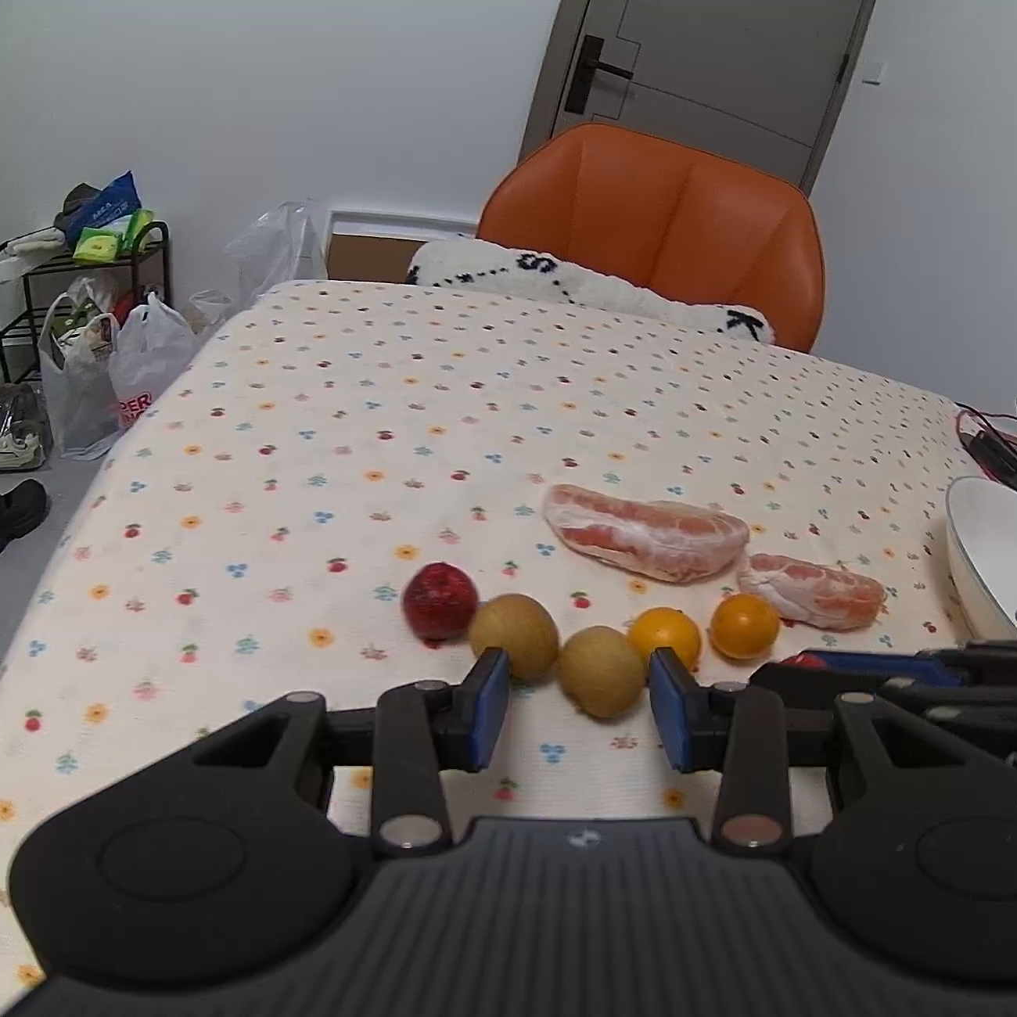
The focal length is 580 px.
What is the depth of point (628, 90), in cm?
125.0
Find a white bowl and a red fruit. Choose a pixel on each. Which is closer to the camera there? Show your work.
White bowl: at (1004, 548), depth ≈ 30.9 cm
Red fruit: at (440, 603), depth ≈ 17.3 cm
Compare the depths: 17.3 < 30.9
Closer to the camera: red fruit
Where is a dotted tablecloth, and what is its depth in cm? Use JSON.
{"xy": [354, 439], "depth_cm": 25.0}
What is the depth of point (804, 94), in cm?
129.1
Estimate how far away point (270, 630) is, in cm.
16.5
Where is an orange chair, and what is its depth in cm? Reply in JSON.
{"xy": [667, 220], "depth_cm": 73.9}
